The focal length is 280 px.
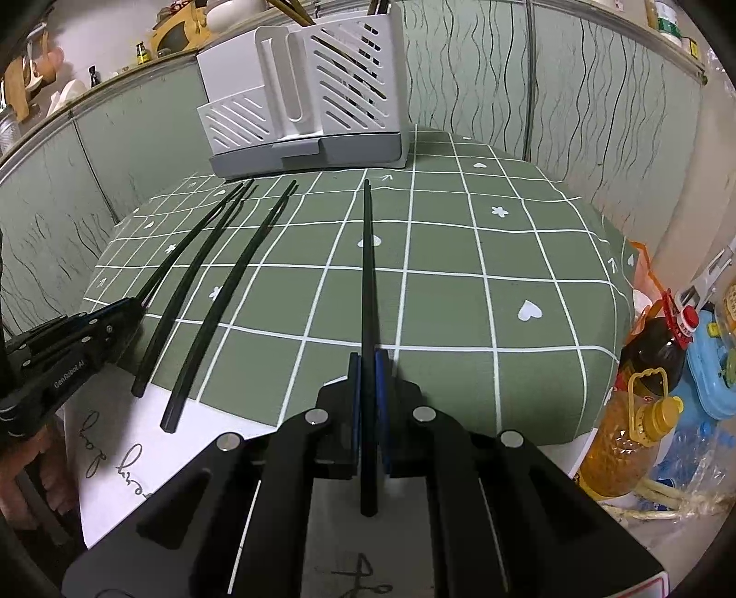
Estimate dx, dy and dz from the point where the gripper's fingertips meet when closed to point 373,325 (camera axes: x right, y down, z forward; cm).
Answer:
(0.3, -2.0, 1.4)

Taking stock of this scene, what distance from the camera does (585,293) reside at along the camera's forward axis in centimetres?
13.6

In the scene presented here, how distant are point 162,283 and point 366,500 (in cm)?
21.7

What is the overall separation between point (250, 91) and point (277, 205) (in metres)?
0.143

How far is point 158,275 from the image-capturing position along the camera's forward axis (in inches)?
7.81

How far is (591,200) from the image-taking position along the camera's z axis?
1.476 feet

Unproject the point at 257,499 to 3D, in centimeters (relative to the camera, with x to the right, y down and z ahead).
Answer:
(-2.4, 4.5, 4.7)

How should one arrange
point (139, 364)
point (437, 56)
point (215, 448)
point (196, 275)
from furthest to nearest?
point (437, 56), point (196, 275), point (139, 364), point (215, 448)

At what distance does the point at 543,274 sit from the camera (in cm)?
15.2

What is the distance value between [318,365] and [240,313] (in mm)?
62

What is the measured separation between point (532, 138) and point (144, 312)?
2.162ft

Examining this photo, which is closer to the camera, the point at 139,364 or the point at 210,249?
the point at 139,364

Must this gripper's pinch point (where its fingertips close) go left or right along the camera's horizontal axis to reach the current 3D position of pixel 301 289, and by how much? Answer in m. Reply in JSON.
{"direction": "left", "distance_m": 0.039}

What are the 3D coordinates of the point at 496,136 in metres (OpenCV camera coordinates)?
(0.274, -0.329, 0.479)

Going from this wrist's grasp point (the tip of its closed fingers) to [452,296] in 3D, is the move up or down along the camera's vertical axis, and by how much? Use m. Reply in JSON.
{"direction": "up", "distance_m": 0.035}

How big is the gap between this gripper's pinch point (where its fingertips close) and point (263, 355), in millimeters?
55

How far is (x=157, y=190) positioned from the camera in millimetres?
619

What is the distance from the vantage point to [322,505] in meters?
0.088

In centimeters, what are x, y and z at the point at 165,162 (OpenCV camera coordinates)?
(-58.7, -38.7, 61.1)

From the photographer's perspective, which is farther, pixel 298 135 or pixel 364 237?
pixel 298 135

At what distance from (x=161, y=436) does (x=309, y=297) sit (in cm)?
11.9

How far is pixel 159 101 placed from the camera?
1.647 feet

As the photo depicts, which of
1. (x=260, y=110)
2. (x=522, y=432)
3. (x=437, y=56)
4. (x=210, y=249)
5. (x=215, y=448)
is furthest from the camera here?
(x=437, y=56)

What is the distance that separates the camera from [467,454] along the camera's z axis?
0.062 meters

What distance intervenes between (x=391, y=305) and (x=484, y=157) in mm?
246

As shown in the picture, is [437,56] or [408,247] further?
[437,56]

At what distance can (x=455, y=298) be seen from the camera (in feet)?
0.490
